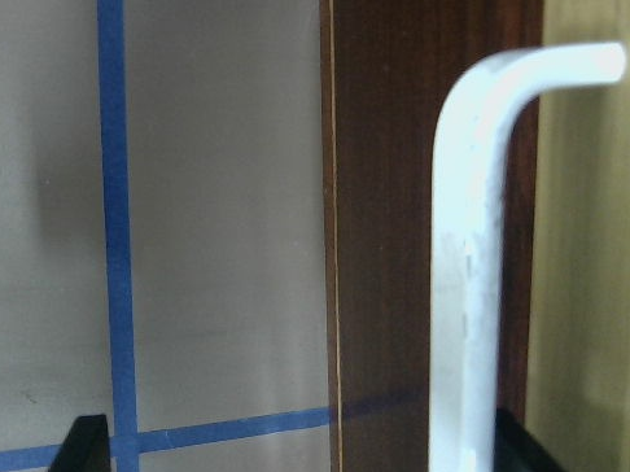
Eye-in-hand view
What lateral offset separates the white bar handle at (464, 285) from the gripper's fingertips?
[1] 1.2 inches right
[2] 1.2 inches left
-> 1
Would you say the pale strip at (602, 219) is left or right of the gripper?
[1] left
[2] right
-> 2
